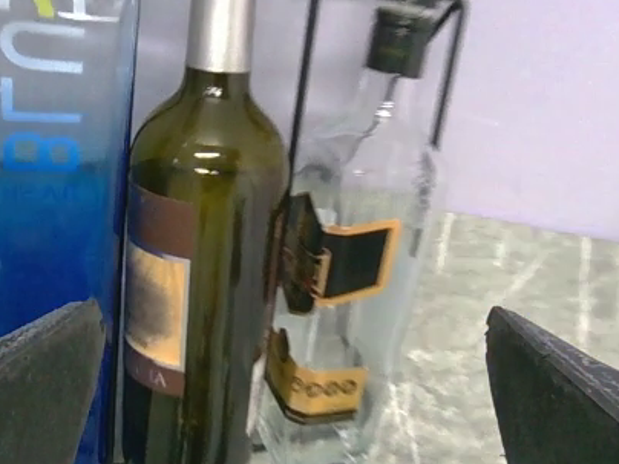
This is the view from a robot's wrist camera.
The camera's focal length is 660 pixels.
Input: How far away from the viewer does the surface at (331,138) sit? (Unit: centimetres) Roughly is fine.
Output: 33cm.
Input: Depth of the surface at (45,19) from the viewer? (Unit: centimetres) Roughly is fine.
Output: 25cm.
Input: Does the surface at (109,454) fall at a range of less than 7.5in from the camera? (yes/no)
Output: No.
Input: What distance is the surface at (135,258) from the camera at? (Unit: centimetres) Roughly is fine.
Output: 30cm.
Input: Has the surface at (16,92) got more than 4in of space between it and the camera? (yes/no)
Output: Yes.
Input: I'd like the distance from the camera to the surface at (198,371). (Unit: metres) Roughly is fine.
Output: 0.32m.
